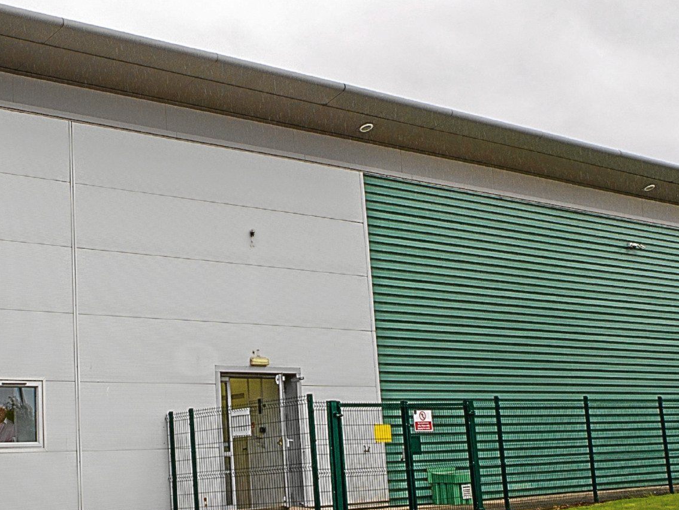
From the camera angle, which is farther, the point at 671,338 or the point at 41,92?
the point at 671,338

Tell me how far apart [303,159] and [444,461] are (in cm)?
620

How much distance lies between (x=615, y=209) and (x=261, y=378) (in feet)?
38.2

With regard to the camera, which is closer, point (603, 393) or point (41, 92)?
point (41, 92)

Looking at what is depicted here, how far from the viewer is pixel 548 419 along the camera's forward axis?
2592cm

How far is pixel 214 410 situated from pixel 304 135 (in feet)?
18.5

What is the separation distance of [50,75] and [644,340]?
640 inches

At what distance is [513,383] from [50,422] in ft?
36.6

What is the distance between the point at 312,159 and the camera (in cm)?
2271

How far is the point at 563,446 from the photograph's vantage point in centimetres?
2585

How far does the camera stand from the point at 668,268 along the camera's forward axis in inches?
1195

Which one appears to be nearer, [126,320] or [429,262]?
[126,320]

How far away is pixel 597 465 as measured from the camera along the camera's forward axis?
26.5 meters

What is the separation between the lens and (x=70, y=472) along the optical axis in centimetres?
1782

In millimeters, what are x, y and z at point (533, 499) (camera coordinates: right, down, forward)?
(3662, 4676, 24562)

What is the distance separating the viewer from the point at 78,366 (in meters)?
18.2

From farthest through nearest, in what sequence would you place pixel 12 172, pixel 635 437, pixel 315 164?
pixel 635 437 > pixel 315 164 > pixel 12 172

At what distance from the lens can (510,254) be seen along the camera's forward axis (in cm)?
2648

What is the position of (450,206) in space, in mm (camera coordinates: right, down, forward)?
(2243, -1019, 25524)

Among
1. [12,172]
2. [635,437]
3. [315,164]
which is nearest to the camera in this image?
[12,172]

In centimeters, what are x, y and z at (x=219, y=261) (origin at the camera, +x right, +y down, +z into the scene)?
(-206, 10, 2076)

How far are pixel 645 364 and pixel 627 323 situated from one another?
3.32 feet

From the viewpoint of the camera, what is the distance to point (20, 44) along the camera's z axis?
1763 cm
